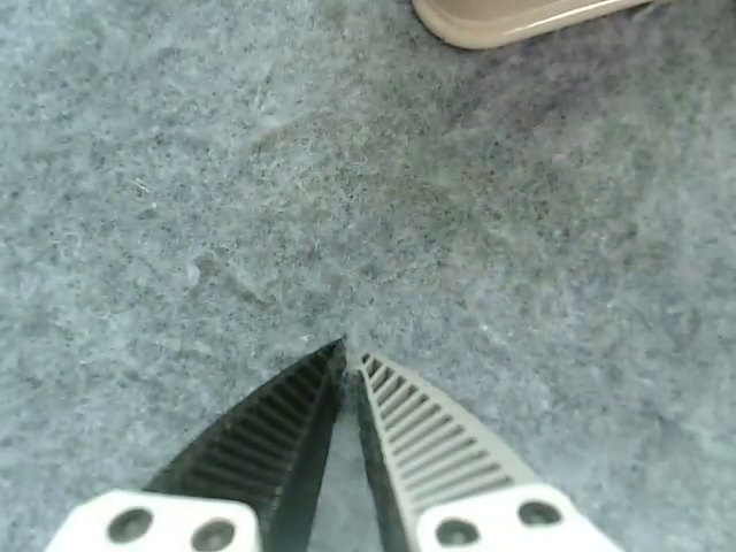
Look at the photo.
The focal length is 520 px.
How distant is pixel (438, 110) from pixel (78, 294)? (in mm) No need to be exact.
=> 110 mm
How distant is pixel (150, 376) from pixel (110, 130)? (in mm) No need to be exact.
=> 70 mm
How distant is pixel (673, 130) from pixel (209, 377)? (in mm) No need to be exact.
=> 134 mm
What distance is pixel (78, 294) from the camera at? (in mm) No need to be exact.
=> 144 mm
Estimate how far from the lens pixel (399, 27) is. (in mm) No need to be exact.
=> 140 mm
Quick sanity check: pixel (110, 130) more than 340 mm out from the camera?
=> no
